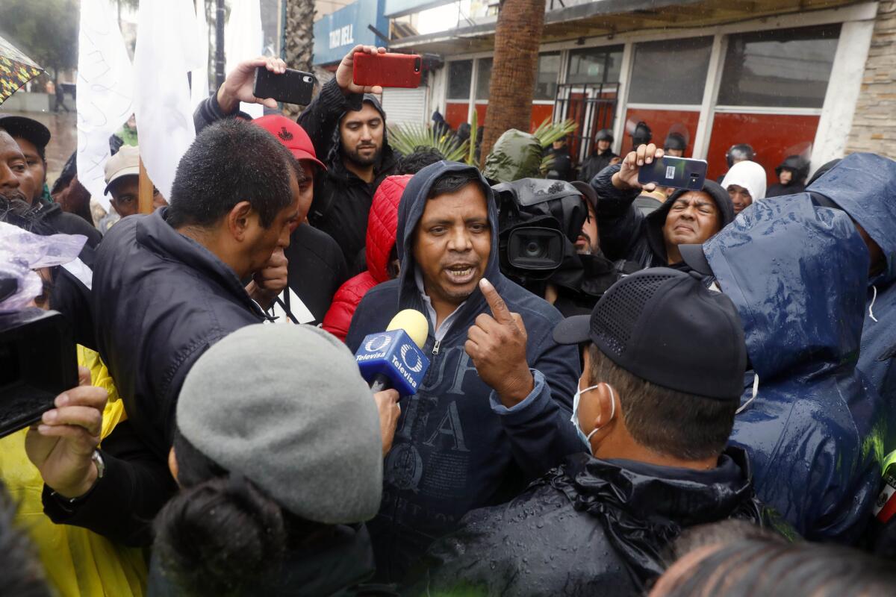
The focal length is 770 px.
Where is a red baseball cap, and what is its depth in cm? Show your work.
Position in the image: (290, 136)
Endpoints: (261, 116), (326, 166)
Apparent size = sqrt((326 - 261)**2 + (166 - 116)**2) = 82 px
Physical size ~ 19.8 cm
Distance from the camera = focal length * physical size / apparent size = 770 * 19.8 / 82 = 185.9 cm
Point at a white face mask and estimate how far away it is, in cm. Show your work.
Position in the image: (576, 413)
Endpoints: (588, 450), (596, 384)
Apparent size = sqrt((596 - 588)**2 + (450 - 384)**2) = 66 px
Physical size ~ 9.5 cm
Distance from the camera = focal length * physical size / apparent size = 770 * 9.5 / 66 = 110.8 cm
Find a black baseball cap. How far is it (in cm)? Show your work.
Position in the image: (667, 332)
Endpoints: (566, 318), (745, 357)
Apparent size = sqrt((745 - 566)**2 + (357 - 318)**2) = 183 px
Physical size ~ 23.7 cm
Distance from the camera = focal length * physical size / apparent size = 770 * 23.7 / 183 = 99.7 cm
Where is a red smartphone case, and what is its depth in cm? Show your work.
Position in the image: (387, 70)
Endpoints: (353, 68), (421, 71)
Apparent size = sqrt((421 - 353)**2 + (71 - 68)**2) = 68 px
Physical size ~ 17.3 cm
Distance from the camera = focal length * physical size / apparent size = 770 * 17.3 / 68 = 195.9 cm
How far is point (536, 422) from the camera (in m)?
1.153
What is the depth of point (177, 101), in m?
1.810
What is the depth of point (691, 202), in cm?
203.0
